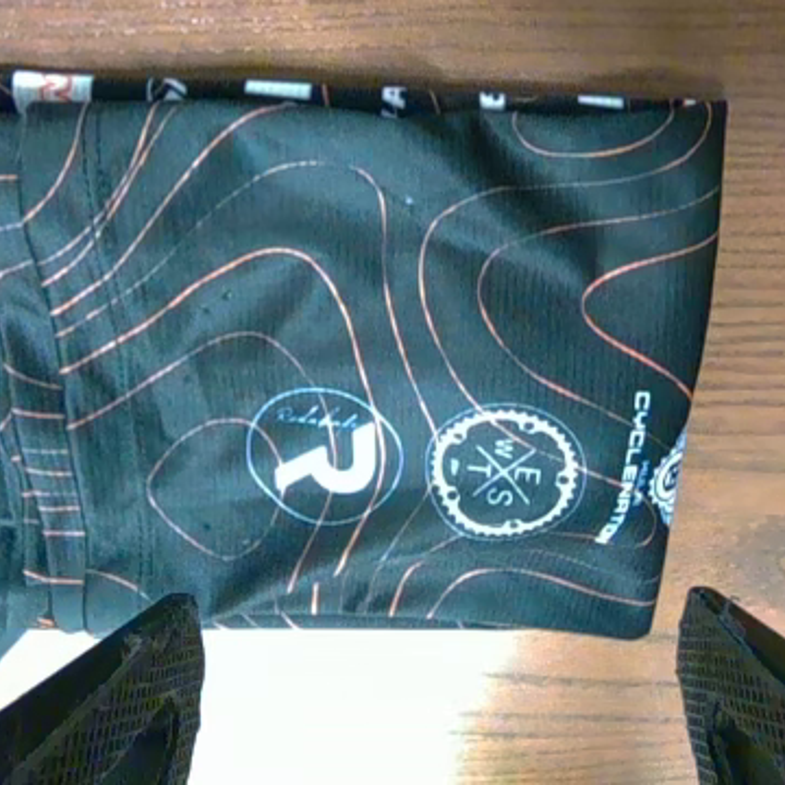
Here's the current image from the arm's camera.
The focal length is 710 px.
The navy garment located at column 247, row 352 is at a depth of 0.195 meters.
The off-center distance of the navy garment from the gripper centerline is 0.053 meters to the left.
